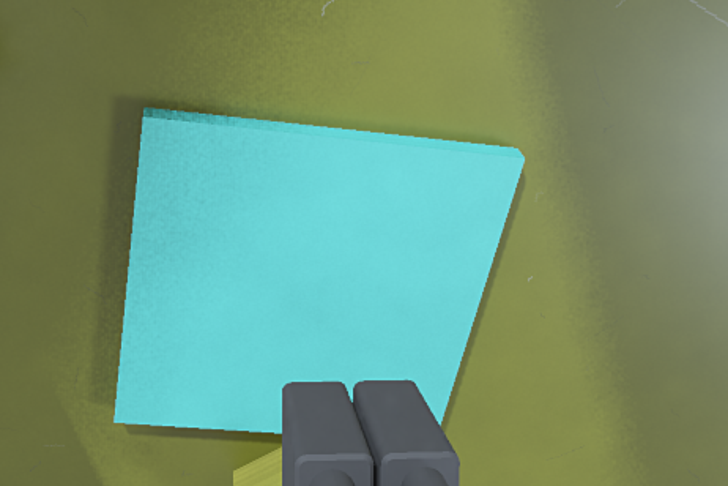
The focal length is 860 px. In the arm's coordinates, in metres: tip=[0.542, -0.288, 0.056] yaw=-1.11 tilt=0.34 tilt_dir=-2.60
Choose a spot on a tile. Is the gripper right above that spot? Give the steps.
Tile: at (300, 264)
Spot straight below the gripper: (273, 99)
Gap right in the image ≈ 0.008 m
Gap up in the image ≈ -0.049 m
Image right, in the arm's axes = (cos(yaw), sin(yaw)) = (cos(-1.11), sin(-1.11)) = (0.445, -0.896)
Image up, in the arm's axes = (-sin(yaw), cos(yaw)) = (0.896, 0.445)
Move = gap right · image right + gap up · image up = 0.008 · (0.445, -0.896) + (-0.049) · (0.896, 0.445) = (-0.040, -0.029) m
Target = tip + move = (0.542, -0.288) + (-0.040, -0.029) = (0.502, -0.317) m
Length of the move = √((-0.040)² + (-0.029)²) = 0.049 m
Lined up (within 0.02 m)? 0.049 ≥ 0.02, so no
